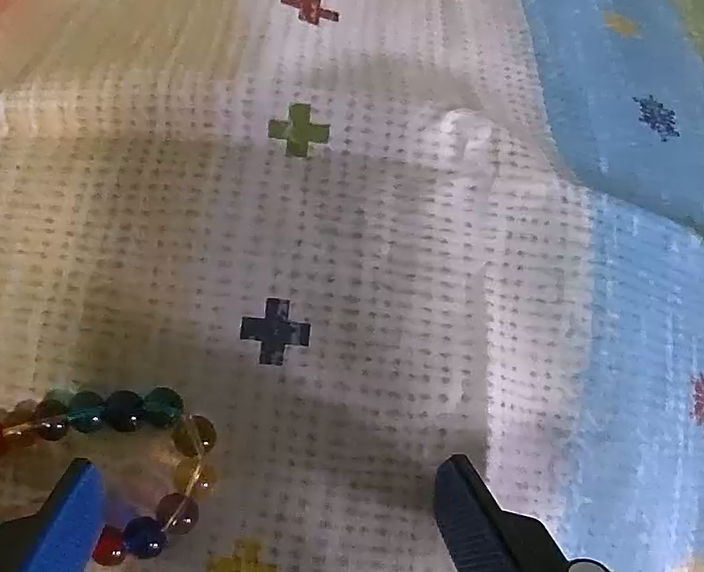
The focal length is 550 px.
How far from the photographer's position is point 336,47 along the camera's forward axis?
163mm

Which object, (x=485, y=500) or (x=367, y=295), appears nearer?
(x=485, y=500)

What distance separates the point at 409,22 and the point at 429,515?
0.156m

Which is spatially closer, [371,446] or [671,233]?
[371,446]

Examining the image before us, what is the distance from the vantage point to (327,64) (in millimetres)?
158

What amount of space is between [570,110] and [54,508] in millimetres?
192

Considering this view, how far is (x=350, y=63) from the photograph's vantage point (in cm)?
16.1

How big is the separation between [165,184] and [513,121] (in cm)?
10.7

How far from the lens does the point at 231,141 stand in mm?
144

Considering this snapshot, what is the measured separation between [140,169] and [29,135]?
0.039 m

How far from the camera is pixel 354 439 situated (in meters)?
0.122

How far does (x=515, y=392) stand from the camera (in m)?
0.133

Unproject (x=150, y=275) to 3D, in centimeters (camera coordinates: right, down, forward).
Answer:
(-4.9, -0.3, 12.8)

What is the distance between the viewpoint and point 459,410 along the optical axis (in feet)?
0.421

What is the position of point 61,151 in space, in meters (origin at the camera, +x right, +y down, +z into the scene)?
(-0.080, -0.040, 0.136)

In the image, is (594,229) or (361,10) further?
(361,10)

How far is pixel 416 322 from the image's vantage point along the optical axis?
13.4 centimetres

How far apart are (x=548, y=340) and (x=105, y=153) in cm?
13.0

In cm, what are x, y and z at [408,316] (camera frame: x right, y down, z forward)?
(1.4, 0.7, 13.4)

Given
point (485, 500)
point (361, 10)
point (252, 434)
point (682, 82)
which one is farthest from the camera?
point (682, 82)

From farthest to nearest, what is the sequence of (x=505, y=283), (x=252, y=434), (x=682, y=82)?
(x=682, y=82)
(x=505, y=283)
(x=252, y=434)

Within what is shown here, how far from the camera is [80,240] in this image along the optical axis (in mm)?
128

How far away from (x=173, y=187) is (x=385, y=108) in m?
0.063
